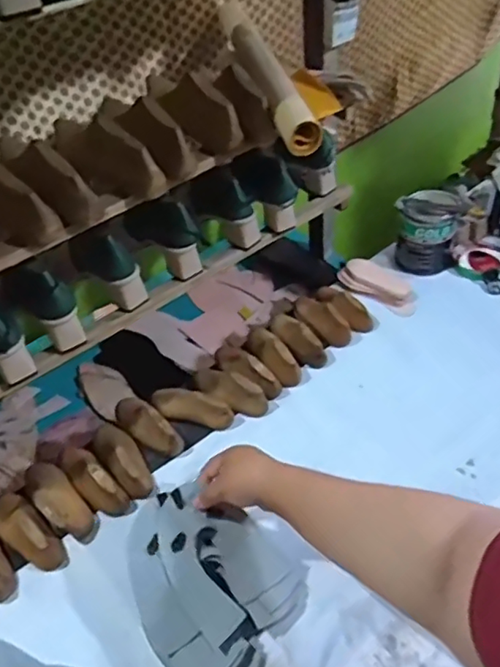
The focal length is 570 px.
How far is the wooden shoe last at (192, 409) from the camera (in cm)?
88.8
